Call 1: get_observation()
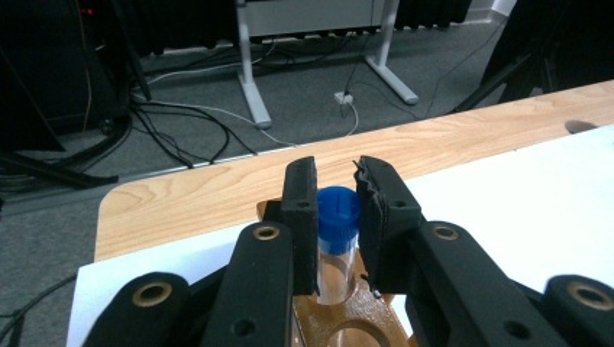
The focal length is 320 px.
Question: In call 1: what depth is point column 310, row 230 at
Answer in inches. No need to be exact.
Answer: About 3 inches

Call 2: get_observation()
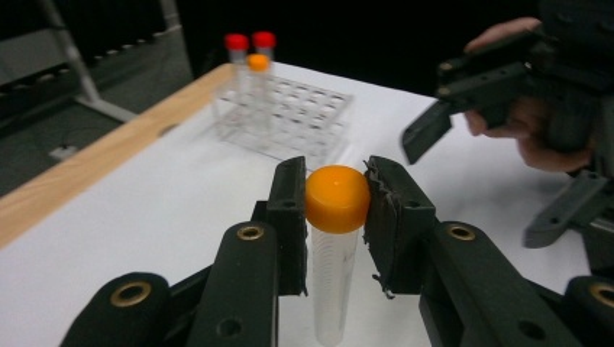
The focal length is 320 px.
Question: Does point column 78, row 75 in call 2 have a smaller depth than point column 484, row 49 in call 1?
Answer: Yes

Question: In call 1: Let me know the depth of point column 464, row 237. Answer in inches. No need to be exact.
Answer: About 3 inches

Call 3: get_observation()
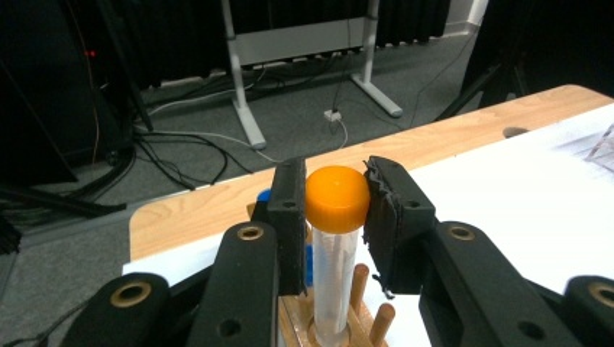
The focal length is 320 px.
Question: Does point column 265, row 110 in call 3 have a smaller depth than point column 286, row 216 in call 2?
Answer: No

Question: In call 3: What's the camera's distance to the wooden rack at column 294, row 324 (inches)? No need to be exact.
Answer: About 7 inches

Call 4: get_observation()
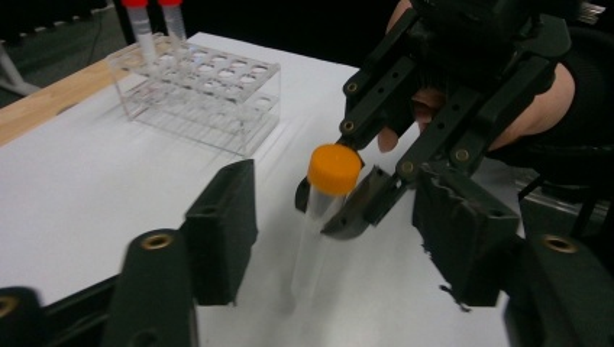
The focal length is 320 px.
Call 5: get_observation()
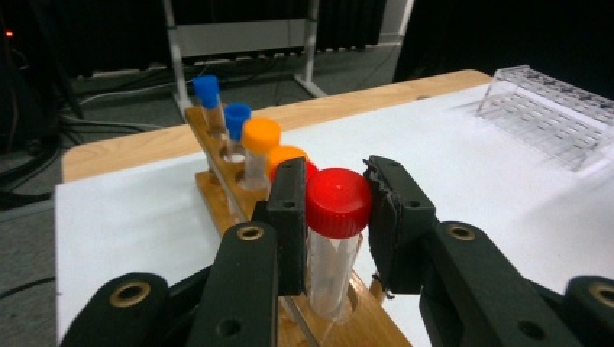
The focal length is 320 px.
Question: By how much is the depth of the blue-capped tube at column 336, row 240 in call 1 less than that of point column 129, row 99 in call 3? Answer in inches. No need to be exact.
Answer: 51 inches

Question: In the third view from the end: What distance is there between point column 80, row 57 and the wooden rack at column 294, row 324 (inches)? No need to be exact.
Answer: About 48 inches

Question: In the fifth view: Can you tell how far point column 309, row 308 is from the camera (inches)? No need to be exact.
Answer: About 5 inches

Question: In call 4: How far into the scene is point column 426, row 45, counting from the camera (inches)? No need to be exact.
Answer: About 6 inches

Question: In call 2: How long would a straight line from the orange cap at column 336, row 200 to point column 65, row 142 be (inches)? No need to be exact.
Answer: About 67 inches

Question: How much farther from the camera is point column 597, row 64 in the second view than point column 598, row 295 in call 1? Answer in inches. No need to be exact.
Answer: 4 inches

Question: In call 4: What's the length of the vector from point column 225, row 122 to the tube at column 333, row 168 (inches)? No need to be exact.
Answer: About 9 inches

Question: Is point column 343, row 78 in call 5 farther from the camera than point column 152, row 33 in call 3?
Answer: Yes

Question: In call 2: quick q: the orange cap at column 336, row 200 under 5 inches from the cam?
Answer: Yes

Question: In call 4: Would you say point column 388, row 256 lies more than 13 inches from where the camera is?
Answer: No

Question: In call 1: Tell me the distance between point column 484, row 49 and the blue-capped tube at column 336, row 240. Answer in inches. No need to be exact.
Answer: About 95 inches

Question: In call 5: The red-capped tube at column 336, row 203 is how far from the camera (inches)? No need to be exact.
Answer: About 4 inches

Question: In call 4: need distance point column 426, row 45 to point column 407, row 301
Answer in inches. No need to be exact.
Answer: About 7 inches

